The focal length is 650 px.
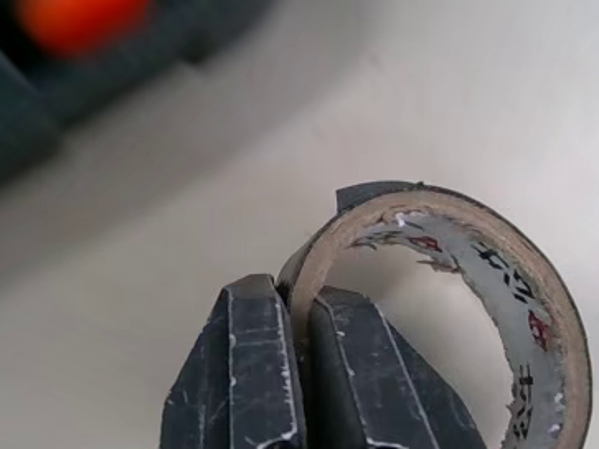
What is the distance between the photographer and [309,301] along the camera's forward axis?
9.1 centimetres

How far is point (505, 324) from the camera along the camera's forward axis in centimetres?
11.2

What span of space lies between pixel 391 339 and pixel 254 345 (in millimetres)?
18

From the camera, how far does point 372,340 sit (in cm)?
7.8

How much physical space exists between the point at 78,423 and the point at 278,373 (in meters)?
0.06

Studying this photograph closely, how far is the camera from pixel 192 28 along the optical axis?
0.364ft

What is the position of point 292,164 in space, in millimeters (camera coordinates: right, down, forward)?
(-1, -12, 128)

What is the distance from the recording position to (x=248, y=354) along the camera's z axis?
0.234 ft

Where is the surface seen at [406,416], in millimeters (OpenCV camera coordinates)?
(11, 19, 65)

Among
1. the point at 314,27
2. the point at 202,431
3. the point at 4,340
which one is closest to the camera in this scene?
the point at 202,431

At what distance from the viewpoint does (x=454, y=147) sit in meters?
0.14

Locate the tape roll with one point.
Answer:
[449, 334]

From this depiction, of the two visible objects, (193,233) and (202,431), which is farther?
(193,233)

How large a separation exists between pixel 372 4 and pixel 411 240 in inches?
2.07

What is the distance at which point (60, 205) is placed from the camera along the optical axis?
4.73 inches

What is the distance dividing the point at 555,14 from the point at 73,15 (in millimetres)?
99

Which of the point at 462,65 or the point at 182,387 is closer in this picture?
the point at 182,387

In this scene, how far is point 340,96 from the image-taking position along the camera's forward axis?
0.13 meters
